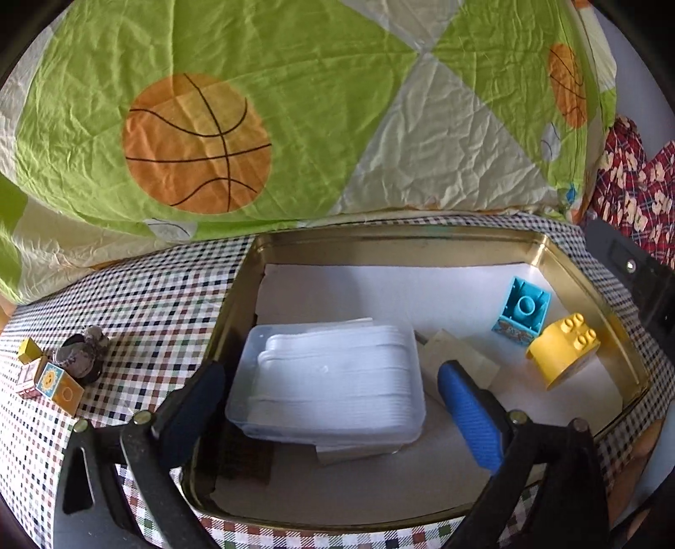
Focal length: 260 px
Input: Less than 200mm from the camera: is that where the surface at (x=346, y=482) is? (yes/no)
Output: Yes.
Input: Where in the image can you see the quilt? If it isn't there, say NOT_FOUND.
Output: (x=262, y=126)
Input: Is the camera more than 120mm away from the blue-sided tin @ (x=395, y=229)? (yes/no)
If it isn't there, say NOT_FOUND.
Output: NOT_FOUND
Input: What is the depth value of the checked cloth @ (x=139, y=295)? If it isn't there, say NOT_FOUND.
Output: About 232mm.
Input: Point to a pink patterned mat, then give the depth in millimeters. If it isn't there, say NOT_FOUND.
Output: NOT_FOUND
